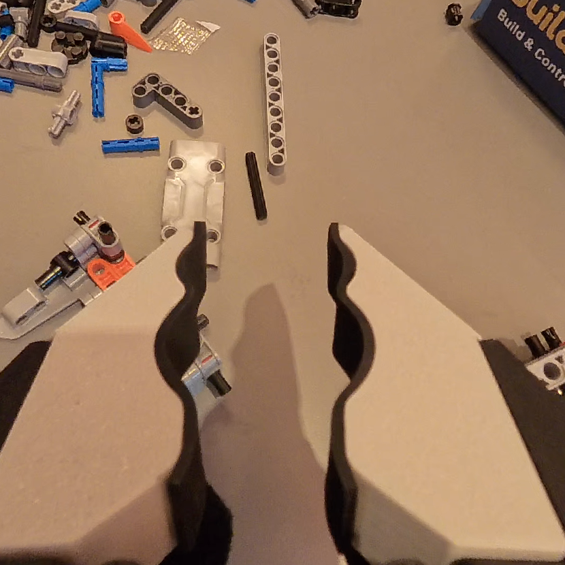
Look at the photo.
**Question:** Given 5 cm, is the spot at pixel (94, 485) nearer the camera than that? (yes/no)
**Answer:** no

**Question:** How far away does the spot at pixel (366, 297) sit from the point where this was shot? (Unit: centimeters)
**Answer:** about 10.5 cm

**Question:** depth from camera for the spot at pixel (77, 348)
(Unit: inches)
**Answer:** about 3.5 in

